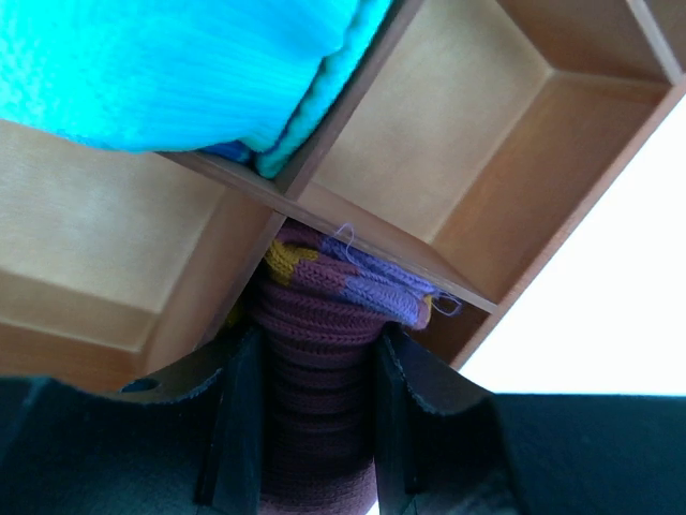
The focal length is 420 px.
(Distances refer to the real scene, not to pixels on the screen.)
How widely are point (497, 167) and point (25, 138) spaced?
139mm

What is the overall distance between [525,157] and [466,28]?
0.145 ft

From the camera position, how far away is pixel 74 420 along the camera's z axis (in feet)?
0.104

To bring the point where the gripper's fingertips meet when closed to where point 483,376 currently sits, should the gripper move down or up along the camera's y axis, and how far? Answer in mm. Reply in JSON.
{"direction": "down", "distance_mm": 49}

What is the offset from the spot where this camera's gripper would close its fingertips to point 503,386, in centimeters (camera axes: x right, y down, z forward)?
(10.5, 6.0, 10.7)

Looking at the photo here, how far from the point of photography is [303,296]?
106 millimetres

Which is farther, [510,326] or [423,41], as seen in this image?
[510,326]

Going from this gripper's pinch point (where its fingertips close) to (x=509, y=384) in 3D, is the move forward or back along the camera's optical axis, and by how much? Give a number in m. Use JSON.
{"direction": "forward", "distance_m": 0.109}

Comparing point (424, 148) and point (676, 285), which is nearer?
point (424, 148)

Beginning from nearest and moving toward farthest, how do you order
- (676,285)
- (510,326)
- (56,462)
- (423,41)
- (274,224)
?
1. (56,462)
2. (274,224)
3. (423,41)
4. (510,326)
5. (676,285)

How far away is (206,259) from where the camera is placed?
12.4 cm

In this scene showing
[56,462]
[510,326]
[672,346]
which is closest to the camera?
[56,462]

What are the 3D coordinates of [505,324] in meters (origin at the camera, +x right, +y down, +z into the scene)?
(0.088, 0.034, 0.224)

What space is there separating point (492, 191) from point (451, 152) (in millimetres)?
19

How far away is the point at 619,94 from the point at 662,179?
12.7 cm

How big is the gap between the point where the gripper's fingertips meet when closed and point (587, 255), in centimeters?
15.6

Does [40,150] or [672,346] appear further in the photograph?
[672,346]

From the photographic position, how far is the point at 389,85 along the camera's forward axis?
5.01 inches

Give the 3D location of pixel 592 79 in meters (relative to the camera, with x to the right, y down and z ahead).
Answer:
(0.078, -0.056, 0.128)

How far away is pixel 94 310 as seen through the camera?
13.1cm

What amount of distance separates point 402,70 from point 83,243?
10.7cm

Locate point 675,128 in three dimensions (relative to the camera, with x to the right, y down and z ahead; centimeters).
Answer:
(15.8, -6.2, 19.7)

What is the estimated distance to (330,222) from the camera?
0.345 feet

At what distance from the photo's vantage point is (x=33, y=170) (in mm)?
107

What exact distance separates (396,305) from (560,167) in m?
0.066

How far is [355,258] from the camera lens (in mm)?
110

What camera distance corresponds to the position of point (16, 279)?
11.9 cm
